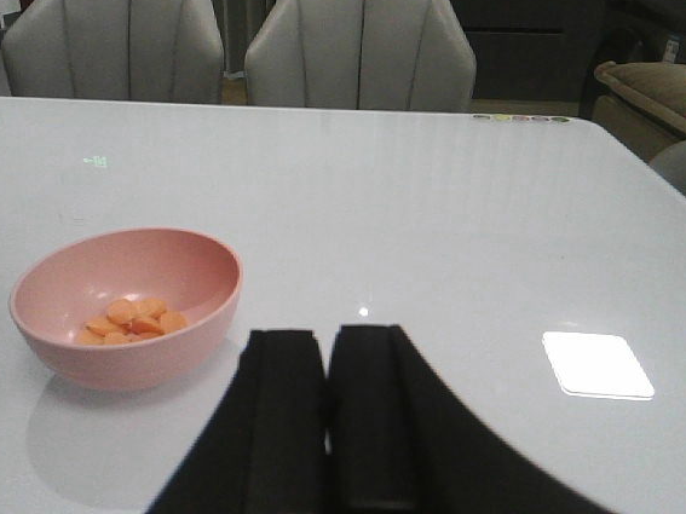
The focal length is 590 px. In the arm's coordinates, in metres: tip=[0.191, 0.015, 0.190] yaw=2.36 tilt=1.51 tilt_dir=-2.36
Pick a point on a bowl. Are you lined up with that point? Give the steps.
Bowl: pixel (183, 266)
Spot straight below the gripper: (327, 373)
Offset right in the image ≈ -0.100 m
Offset up in the image ≈ 0.274 m
Image right, in the arm's axes = (cos(yaw), sin(yaw)) = (cos(2.36), sin(2.36)) = (-0.710, 0.704)
Image up, in the arm's axes = (-sin(yaw), cos(yaw)) = (-0.704, -0.710)
Move = offset right × image right + offset up × image up = -0.100 × (-0.710, 0.704) + 0.274 × (-0.704, -0.710) = (-0.122, -0.265) m
Goal = tip + move = (0.191, 0.015) + (-0.122, -0.265) = (0.069, -0.250) m
Distance to move = √((-0.122)² + (-0.265)²) = 0.292 m
Lined up (within 0.02 m)? 0.292 ≥ 0.02, so no
